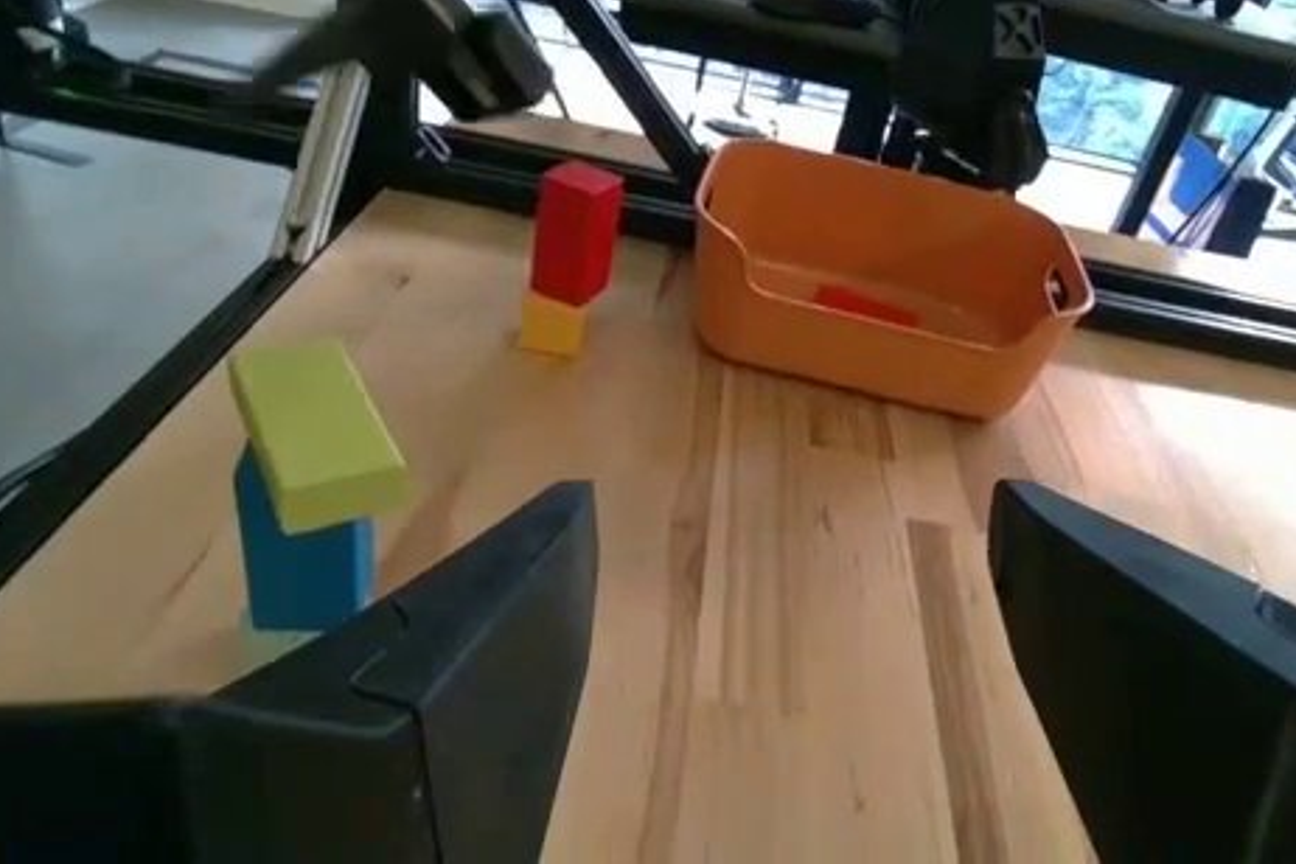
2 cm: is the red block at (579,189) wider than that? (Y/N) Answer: Y.
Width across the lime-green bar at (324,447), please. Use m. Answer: Looks like 0.030 m.
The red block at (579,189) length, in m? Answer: Looks like 0.066 m.
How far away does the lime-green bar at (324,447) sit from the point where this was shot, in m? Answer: I'd estimate 0.225 m.
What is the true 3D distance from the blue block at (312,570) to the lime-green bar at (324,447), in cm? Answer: ~4.7 cm
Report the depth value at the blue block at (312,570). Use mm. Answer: Looks like 251 mm.
